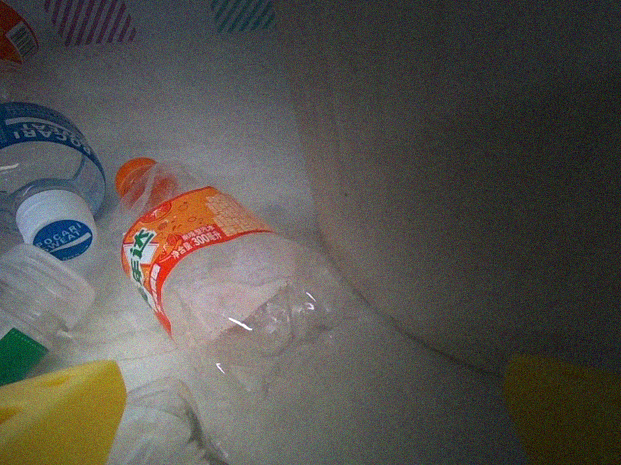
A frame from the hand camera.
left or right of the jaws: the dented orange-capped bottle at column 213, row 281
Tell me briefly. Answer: Should be left.
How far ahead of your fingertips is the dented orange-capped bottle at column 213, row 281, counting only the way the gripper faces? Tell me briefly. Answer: 4.4 cm forward.
